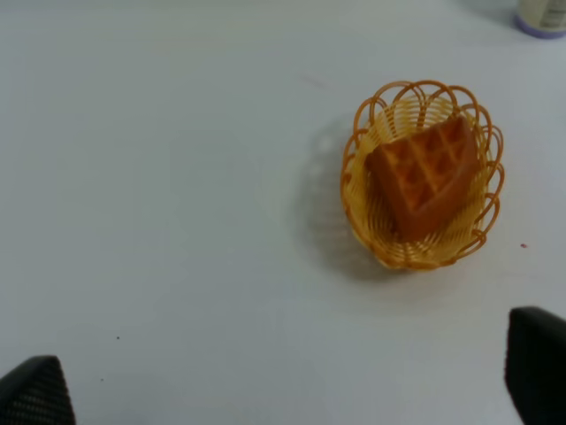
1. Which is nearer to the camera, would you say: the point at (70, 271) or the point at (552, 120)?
The point at (70, 271)
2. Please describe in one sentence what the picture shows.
A brown waffle-like piece rests in a small woven basket on a white surface, with dark gripper tips at the lower left and lower right edges and part of another container at the top right corner.
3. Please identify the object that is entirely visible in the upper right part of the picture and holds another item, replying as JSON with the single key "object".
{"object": "woven basket"}
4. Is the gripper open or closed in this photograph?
The gripper is open.
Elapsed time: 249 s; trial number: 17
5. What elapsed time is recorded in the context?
The recorded elapsed time is 249 s.
